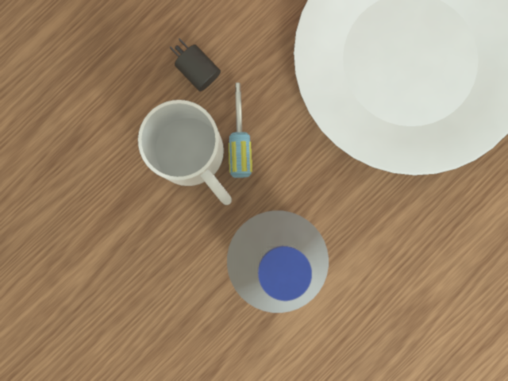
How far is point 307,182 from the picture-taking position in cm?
64.0

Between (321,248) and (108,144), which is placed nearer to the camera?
(321,248)

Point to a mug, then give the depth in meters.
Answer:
[182, 145], 0.638 meters

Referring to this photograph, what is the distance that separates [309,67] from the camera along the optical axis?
2.066 ft

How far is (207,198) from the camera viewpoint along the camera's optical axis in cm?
63.9

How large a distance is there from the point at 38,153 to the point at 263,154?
239mm

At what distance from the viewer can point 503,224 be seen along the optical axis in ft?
2.088

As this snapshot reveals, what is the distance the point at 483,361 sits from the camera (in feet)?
2.062

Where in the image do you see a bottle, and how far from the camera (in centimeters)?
(279, 263), 33.5 centimeters

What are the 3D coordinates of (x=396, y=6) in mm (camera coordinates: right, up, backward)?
(153, 197, -646)

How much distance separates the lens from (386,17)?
25.41 inches

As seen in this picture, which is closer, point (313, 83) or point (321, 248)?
point (321, 248)

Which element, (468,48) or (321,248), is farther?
(468,48)

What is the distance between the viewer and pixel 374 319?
63.1cm

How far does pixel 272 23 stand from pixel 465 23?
206mm

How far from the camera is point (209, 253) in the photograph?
636 mm

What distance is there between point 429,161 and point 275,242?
0.940 feet

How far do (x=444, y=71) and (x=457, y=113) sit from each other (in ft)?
0.154

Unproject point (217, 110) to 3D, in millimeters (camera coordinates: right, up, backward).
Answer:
(-39, 85, -644)
